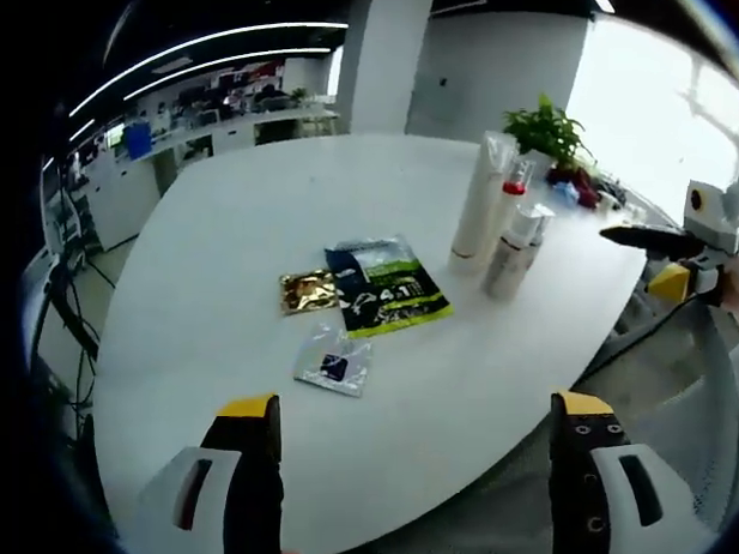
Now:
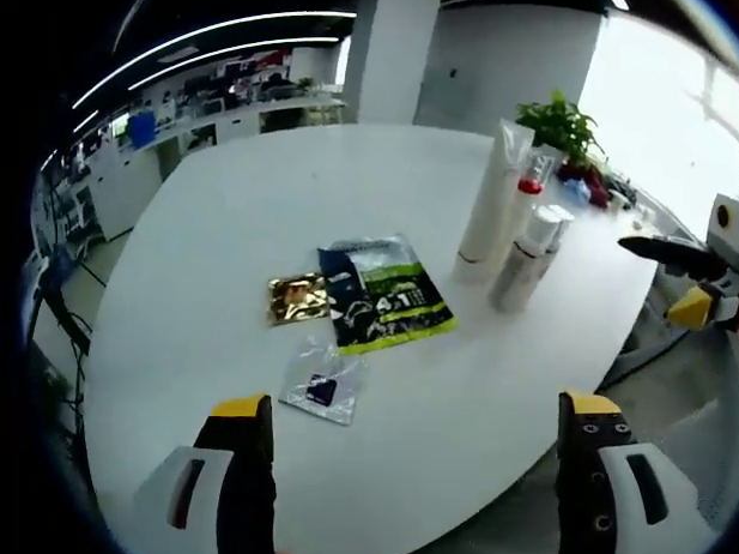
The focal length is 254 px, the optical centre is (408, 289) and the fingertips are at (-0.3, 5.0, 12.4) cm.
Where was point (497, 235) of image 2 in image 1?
[485, 232]
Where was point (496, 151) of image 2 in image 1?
[482, 158]
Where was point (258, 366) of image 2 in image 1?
[271, 352]
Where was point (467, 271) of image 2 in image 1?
[460, 265]
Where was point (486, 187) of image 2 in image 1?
[474, 191]
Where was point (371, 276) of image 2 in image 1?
[374, 272]
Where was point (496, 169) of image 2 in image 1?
[482, 174]
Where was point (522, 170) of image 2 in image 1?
[506, 175]
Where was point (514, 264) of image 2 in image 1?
[501, 256]
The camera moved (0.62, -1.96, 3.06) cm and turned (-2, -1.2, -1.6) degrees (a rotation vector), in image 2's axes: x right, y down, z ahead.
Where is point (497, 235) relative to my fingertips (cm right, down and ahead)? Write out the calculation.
In image 1: (485, 232)
Lens distortion: small
Corrected for the turn = (485, 232) rotated by (2, 1.2, 1.6) degrees = (493, 224)
Shift in y = 224 - 235 = -11 px
Pixels from centre = 224 - 289 = -65 px
Depth = (focal length · move down - pixels from centre · move ahead) / shift = (254 · (-1.96) - (-65) · 3.06) / (-11) = (-497.84 - (-198.9)) / (-11) = -298.94 / (-11) = 27.2 cm
Right of the camera ≈ 10.2 cm
Down from the camera ≈ -6.1 cm
Offset = (right, down, depth) - fingertips = (10.2, -6.1, 27.2) - (-0.3, 5.0, 12.4) = (10.5, -11.1, 14.8) cm
If I closed now, would that point be between the fingertips? no
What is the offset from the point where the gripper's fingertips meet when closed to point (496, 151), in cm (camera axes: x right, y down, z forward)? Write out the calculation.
In image 1: (482, 158)
Lens distortion: too large to triangulate
Estimated depth ≈ 18.9 cm
Right of the camera ≈ 7.7 cm
Down from the camera ≈ -12.0 cm
Offset = (right, down, depth) - fingertips = (7.7, -12.0, 18.9) - (-0.3, 5.0, 12.4) = (8.0, -17.0, 6.5) cm
If I closed now, would that point be between the fingertips? no
